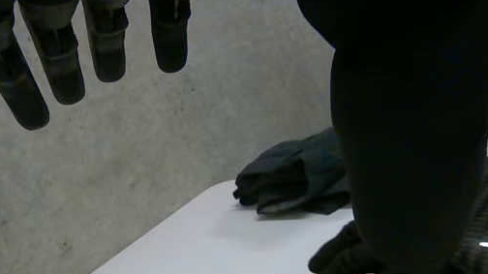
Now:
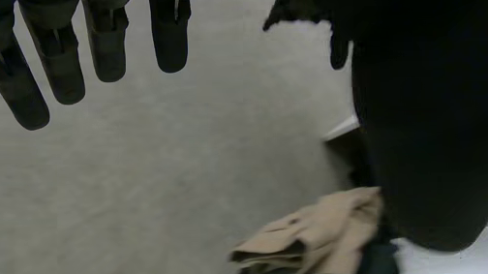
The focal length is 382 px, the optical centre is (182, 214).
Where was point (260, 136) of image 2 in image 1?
[275, 41]
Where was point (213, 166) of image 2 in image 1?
[222, 66]
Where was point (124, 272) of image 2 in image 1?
[122, 161]
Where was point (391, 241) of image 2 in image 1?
hidden
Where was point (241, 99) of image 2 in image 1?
out of view
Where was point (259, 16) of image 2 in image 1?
out of view
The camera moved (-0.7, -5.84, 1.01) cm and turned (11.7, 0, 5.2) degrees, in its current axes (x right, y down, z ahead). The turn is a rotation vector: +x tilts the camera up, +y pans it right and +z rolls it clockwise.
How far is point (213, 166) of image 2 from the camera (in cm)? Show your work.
Match in image 1: (222, 66)
Lens distortion: small
Without the rotation = (222, 66) rotated by (-11.7, 0, -5.2) degrees = (210, 147)
Parallax in y = 147 − 166 = -19 px
Pixels from centre = 147 − 214 = -67 px
Depth = (focal length × move down − pixels from centre × move ahead) / parallax = (382 × (-5.84) − (-67) × 1.01) / (-19) = (-2230.88 − (-67.67)) / (-19) = -2163.21 / (-19) = 113.9 cm
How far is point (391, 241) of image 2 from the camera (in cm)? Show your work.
Match in image 1: hidden, so can't triangulate
Depth by eye ≈ 63.5 cm
